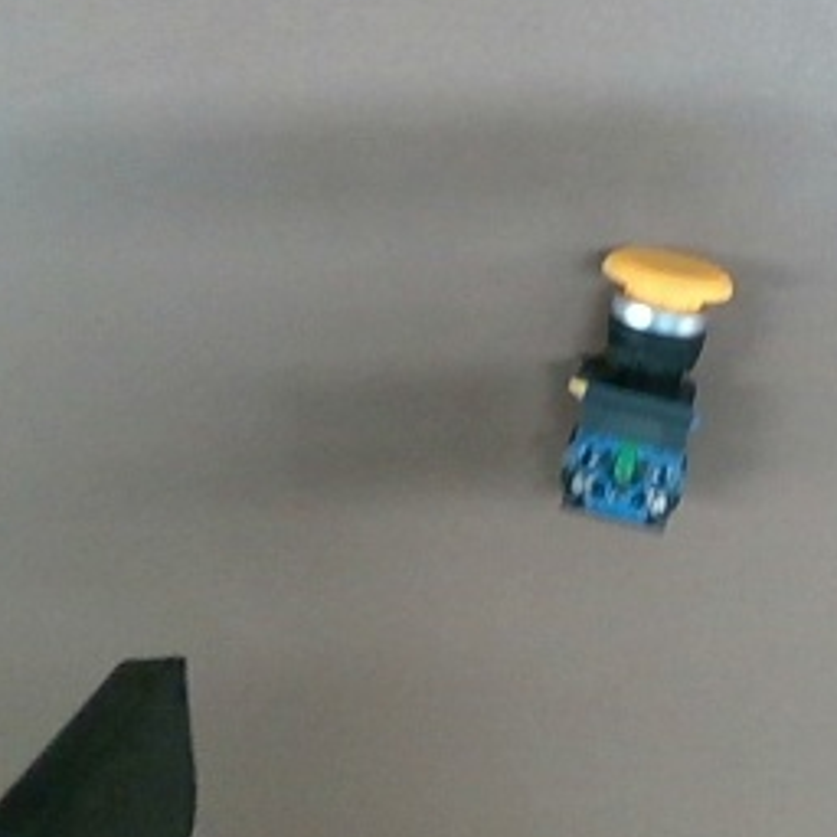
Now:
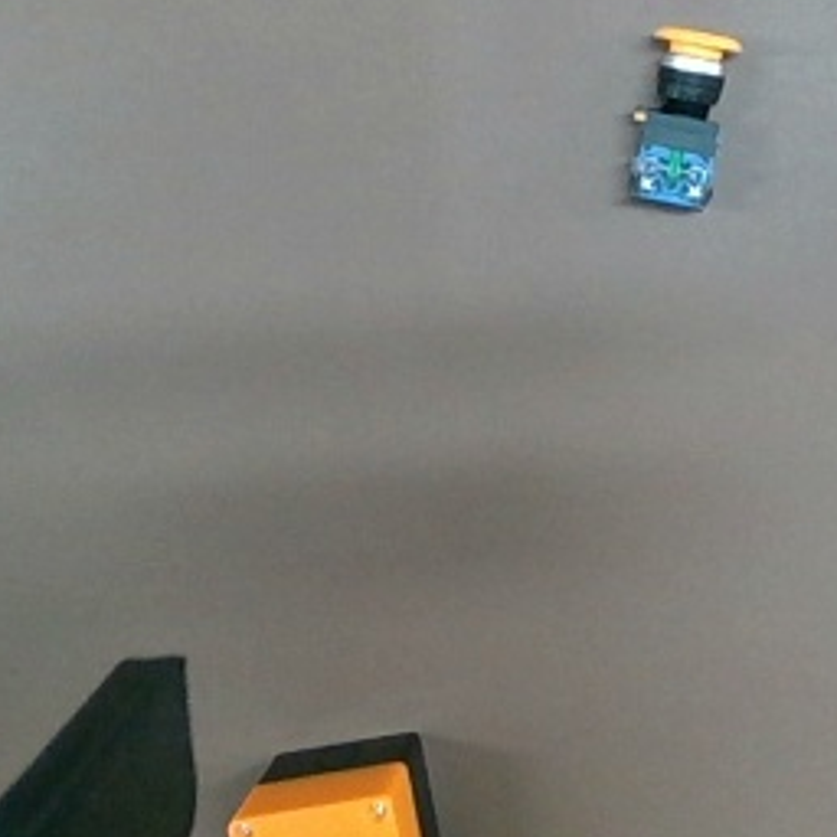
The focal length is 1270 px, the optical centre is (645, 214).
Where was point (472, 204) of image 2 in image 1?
[339, 478]
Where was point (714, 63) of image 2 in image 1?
[684, 318]
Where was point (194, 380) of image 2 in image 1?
out of view
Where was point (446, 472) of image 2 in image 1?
[300, 836]
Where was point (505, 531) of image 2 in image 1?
out of view
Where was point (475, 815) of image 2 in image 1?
out of view
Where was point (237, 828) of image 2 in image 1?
out of view
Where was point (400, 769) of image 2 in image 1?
out of view
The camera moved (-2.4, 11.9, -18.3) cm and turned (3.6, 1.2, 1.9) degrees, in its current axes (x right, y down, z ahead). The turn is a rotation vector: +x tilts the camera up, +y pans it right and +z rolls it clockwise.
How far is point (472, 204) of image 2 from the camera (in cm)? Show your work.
In image 1: (339, 478)
Lens distortion: small
Without the rotation = (339, 478) rotated by (-3.6, -1.2, -1.9) degrees = (316, 575)
Shift in y = 575 - 204 = 371 px
Pixels from centre = 575 - 214 = 361 px
Depth = (focal length * move down - pixels from centre * move ahead) / shift = (1270 * 11.9 - 361 * (-18.3)) / 371 = (15113 - (-6606.3)) / 371 = 21719.3 / 371 = 58.5 cm
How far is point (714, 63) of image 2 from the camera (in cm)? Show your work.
In image 1: (684, 318)
Lens distortion: small
Without the rotation = (684, 318) rotated by (-3.6, -1.2, -1.9) degrees = (662, 398)
Shift in y = 398 - 63 = 335 px
Pixels from centre = 398 - 214 = 184 px
Depth = (focal length * move down - pixels from centre * move ahead) / shift = (1270 * 11.9 - 184 * (-18.3)) / 335 = (15113 - (-3367.2)) / 335 = 18480.2 / 335 = 55.2 cm
